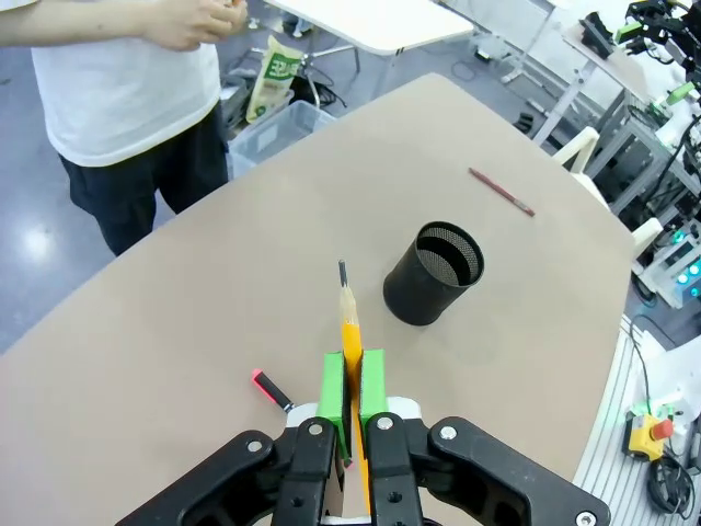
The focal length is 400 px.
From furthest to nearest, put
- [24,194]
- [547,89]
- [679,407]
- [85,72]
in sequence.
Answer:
[547,89] → [24,194] → [679,407] → [85,72]

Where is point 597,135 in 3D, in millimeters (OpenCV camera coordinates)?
(806, -456, 1096)

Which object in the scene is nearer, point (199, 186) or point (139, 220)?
point (139, 220)

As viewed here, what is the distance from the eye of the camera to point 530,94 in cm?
306.2

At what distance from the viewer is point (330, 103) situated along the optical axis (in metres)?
2.153

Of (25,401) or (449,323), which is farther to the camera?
(449,323)

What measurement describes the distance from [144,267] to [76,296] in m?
0.089

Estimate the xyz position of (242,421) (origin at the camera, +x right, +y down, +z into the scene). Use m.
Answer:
(-0.110, 0.146, 0.361)

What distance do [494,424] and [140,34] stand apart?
667 millimetres

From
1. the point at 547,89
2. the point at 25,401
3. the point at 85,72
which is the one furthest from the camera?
the point at 547,89

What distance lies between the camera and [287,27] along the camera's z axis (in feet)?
7.977

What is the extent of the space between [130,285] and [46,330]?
115 millimetres

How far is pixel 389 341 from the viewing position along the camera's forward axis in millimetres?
451

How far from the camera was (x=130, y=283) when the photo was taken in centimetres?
39.6

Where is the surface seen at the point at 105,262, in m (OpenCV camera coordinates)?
(-0.969, -0.039, 1.335)

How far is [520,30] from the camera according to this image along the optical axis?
3270 millimetres

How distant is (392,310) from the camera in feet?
1.541

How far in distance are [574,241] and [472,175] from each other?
229 mm

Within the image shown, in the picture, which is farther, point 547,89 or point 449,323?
point 547,89

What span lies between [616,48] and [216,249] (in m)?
2.932

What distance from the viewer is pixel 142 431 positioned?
1.066ft

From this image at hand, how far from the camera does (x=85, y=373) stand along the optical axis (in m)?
0.332

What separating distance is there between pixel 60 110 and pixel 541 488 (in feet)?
2.351
